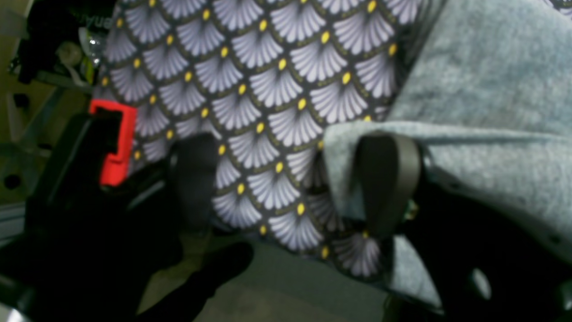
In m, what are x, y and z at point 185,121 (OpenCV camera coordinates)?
(-0.068, -0.026, 0.166)

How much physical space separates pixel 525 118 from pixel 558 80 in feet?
0.078

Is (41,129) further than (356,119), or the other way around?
(41,129)

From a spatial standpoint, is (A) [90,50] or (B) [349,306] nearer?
(A) [90,50]

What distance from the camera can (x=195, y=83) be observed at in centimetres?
16.5

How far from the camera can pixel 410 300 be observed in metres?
0.140

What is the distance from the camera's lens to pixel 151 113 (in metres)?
0.172

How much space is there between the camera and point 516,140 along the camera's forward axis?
11.5 cm

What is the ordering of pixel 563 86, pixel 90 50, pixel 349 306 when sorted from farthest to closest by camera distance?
1. pixel 349 306
2. pixel 90 50
3. pixel 563 86

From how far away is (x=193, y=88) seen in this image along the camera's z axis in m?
0.165

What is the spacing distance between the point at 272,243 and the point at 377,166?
0.096 m

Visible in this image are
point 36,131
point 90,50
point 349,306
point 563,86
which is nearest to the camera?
point 563,86

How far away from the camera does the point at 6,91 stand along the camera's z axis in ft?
3.929

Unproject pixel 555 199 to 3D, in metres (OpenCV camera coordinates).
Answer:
(0.125, 0.018, 0.109)

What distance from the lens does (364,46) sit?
5.52 inches

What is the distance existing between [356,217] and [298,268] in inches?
34.96

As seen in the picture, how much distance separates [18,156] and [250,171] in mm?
1594

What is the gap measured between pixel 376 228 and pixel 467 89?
0.101 m

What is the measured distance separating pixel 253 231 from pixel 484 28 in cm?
17.2

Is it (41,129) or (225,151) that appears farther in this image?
(41,129)

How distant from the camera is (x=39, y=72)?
742 mm

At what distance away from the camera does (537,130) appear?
11.9cm

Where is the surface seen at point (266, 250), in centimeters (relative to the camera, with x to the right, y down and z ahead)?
(-7.7, 35.9, 97.4)
